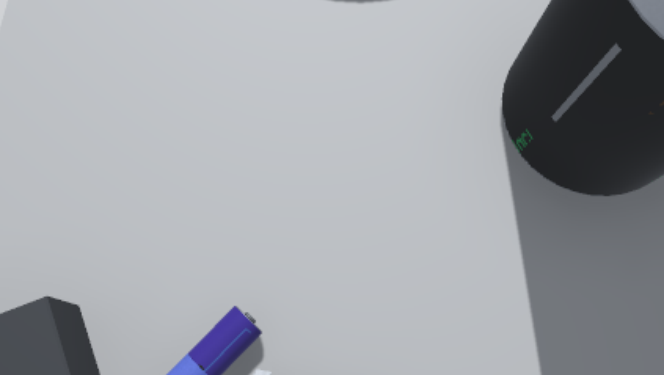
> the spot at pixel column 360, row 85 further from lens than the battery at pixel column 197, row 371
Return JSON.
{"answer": true}
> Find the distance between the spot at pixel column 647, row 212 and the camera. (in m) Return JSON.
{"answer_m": 0.257}
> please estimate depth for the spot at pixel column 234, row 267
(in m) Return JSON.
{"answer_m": 0.248}
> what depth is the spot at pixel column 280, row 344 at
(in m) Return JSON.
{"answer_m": 0.240}
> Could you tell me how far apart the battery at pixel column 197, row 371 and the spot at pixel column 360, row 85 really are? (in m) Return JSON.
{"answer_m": 0.131}
